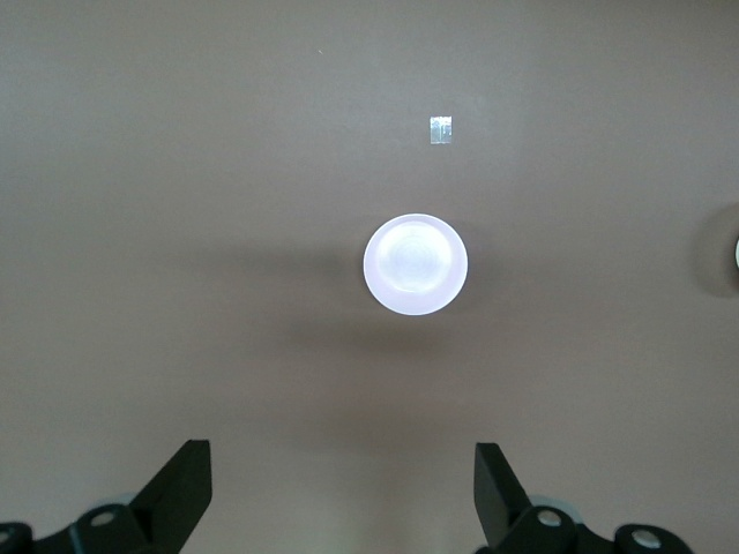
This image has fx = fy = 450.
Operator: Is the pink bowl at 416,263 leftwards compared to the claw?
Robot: no
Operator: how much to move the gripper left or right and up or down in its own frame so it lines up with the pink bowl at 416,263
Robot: right by 6.3 cm, up by 5.0 cm
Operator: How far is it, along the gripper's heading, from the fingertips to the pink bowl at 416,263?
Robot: 39.7 cm
